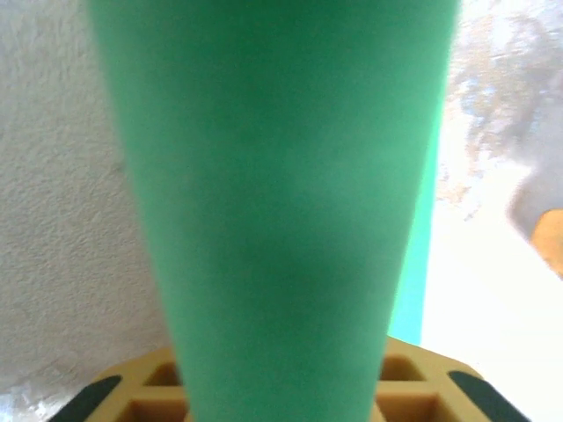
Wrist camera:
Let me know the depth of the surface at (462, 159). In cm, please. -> 12.5 centimetres
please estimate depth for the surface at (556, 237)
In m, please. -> 0.147 metres
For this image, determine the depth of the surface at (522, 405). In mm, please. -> 253 millimetres
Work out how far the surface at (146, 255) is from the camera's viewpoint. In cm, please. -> 8.1 centimetres
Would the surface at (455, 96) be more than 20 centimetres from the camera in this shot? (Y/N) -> N
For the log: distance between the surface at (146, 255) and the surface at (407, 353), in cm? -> 6.1 centimetres
